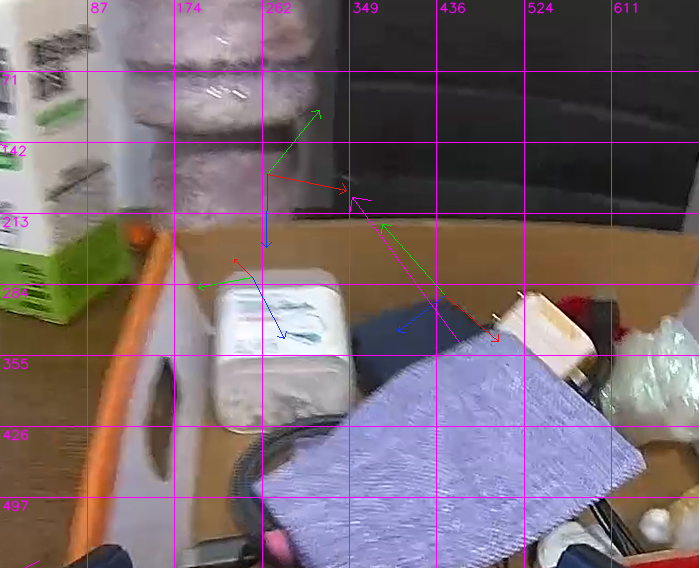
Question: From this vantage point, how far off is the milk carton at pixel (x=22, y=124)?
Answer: The milk carton at pixel (x=22, y=124) sits about 32.8 cm away.

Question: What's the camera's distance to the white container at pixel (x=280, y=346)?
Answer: Maybe 30.8 cm.

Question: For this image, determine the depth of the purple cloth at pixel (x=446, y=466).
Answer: About 25.0 cm from the camera.

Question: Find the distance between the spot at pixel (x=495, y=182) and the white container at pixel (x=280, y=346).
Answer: Best guess: 21.5 cm.

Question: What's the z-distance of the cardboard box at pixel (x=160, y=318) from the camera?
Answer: The camera is 29.7 cm from the cardboard box at pixel (x=160, y=318).

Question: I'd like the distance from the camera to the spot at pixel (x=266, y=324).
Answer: About 32.2 cm.

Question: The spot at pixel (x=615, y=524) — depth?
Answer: Around 25.8 cm.

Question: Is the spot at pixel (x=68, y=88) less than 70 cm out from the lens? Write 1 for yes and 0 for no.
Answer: 1

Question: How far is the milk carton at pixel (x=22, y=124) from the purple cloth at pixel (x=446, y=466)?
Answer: roughly 27.0 cm

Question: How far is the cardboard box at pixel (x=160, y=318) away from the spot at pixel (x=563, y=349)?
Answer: About 18.0 cm apart.

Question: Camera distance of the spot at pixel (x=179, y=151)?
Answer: 44.5 cm from the camera.

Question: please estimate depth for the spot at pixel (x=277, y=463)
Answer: About 29.1 cm.

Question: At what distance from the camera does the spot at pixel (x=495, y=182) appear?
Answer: Estimated at 45.1 cm.

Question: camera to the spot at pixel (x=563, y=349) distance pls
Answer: Approximately 30.0 cm.

